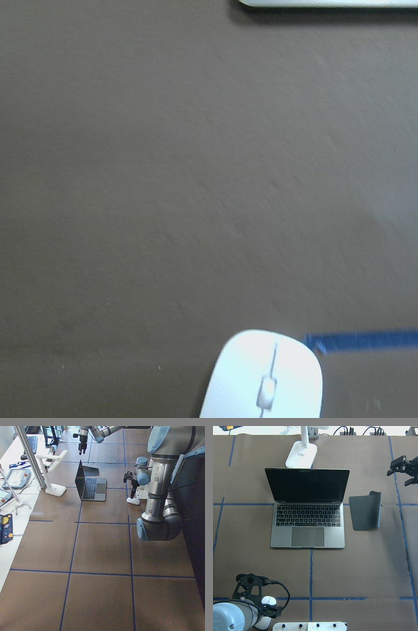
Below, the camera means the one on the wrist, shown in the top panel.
**Question:** Report the depth value at the mouse at (266, 379). Use mm. A rough figure will do. Spell it out.
**Answer:** Two hundred thirteen millimetres

**Question:** Report the depth value at pixel (274, 322). Use mm. A rough figure will do. Spell it out.
**Answer:** Two hundred twenty-six millimetres

**Question:** Report the depth value at pixel (411, 193). Use mm. A rough figure will do. Spell it out.
**Answer:** Two hundred thirty-one millimetres

**Question:** Report the depth value at pixel (113, 153). Use mm. A rough figure will do. Spell it out.
**Answer:** Two hundred forty-three millimetres

**Question:** Report the depth value at pixel (96, 84). Use mm. A rough figure will do. Spell it out.
**Answer:** Two hundred forty-nine millimetres

**Question:** Report the depth value at pixel (283, 291). Use mm. A rough figure will do. Spell it out.
**Answer:** Two hundred twenty-seven millimetres

**Question:** Give the depth of pixel (163, 336) relative to the camera. Use mm. A rough figure will do. Spell it out.
**Answer:** Two hundred twenty-eight millimetres

